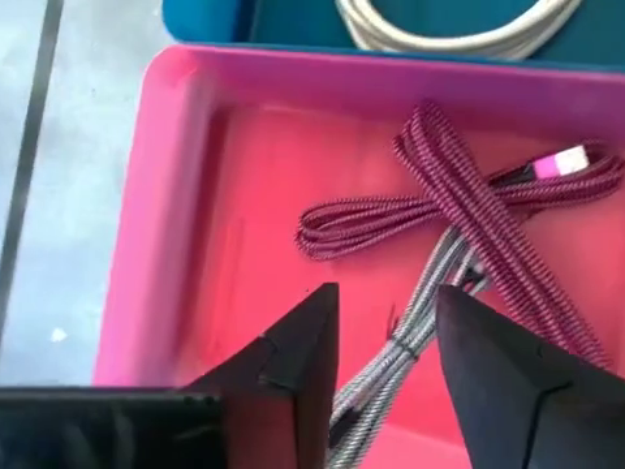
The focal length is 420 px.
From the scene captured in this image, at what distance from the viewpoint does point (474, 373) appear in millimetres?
77

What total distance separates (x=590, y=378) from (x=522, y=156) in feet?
0.55

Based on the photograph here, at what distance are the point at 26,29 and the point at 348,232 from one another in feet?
5.87

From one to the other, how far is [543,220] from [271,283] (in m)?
0.15

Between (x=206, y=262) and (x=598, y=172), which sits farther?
(x=206, y=262)

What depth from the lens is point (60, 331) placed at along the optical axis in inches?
56.61

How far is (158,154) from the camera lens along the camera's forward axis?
225 mm

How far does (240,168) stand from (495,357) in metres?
0.21

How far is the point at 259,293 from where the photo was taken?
0.820ft

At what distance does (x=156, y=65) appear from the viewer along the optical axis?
21.0 centimetres

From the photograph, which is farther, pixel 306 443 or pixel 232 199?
pixel 232 199

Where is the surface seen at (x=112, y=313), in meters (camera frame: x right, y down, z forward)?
(-0.098, 0.039, 0.217)

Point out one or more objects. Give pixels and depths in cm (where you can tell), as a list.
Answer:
- pink bin [182, 196]: 24.5 cm
- magenta braided USB cable [481, 222]

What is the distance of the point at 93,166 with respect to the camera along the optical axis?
1.42m

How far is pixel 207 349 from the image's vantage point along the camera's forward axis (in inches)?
10.26

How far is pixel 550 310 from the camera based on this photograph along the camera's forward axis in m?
0.18

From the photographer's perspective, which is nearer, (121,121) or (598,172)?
(598,172)

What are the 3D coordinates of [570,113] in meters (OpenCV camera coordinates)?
(0.115, -0.054, 0.176)
